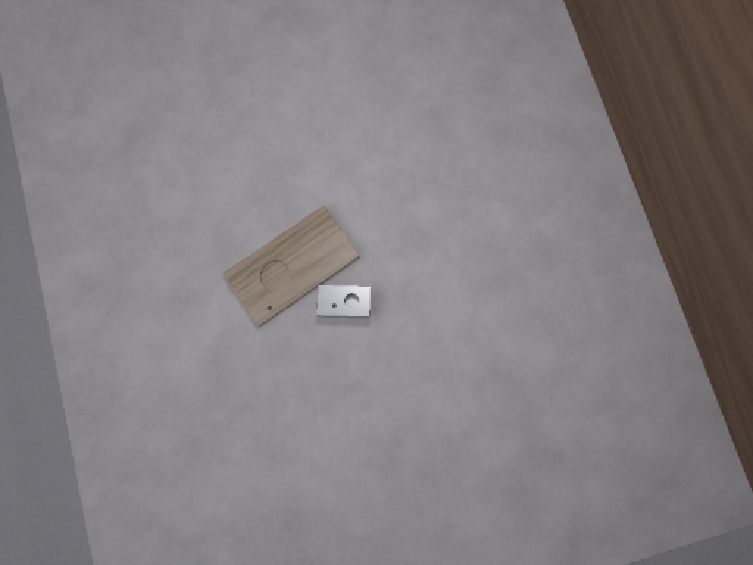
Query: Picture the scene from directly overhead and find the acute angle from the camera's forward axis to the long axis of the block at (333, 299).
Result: About 87°.
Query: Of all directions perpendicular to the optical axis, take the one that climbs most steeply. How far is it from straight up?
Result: About 81°.
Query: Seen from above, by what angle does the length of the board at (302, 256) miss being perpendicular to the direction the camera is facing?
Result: About 35°.
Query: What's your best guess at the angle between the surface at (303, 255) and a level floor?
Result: About 0°.
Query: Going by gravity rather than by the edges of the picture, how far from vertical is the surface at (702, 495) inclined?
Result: About 90°.
